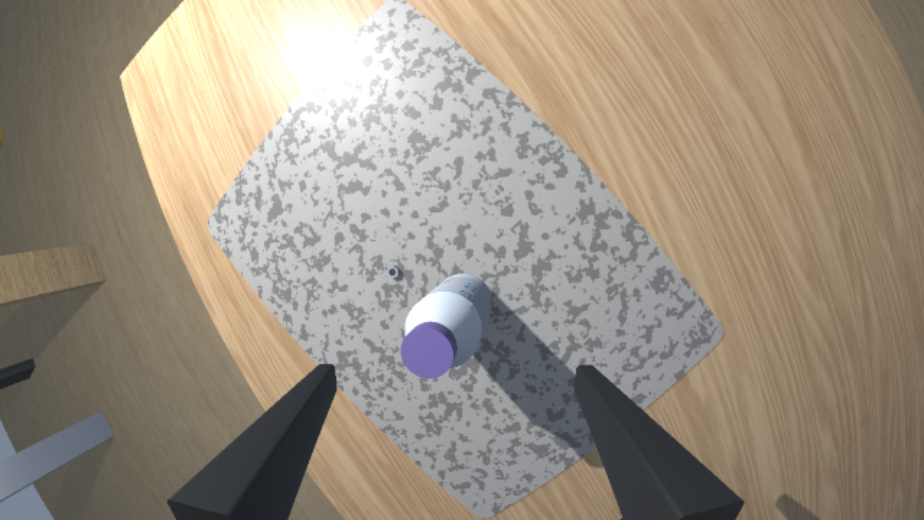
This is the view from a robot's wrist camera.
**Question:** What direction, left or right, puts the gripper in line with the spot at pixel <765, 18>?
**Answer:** right

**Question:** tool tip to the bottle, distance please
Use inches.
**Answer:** 3.7 inches

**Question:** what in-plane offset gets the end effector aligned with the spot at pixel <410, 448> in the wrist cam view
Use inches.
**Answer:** left 1.8 inches and down 7.7 inches

